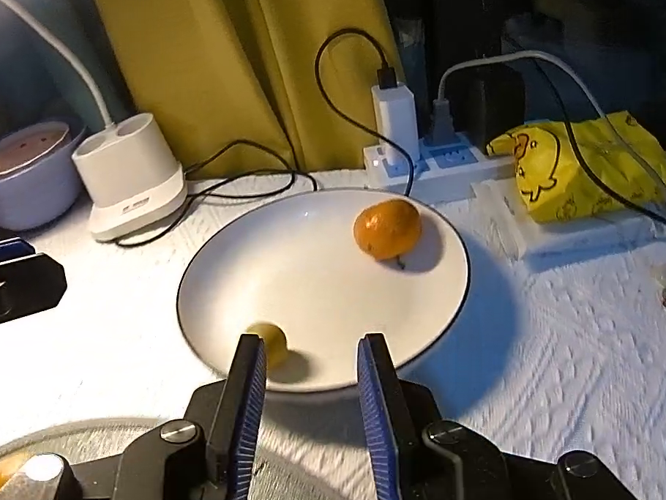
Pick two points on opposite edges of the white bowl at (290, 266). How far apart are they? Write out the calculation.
Real size ≈ 17.4 cm
Edge pixels: (178, 316), (469, 265)
Size in the image = √((469 − 178)² + (316 − 265)²) = 295 px
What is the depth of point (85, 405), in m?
0.239
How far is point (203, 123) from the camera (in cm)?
42.1
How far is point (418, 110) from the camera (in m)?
0.383
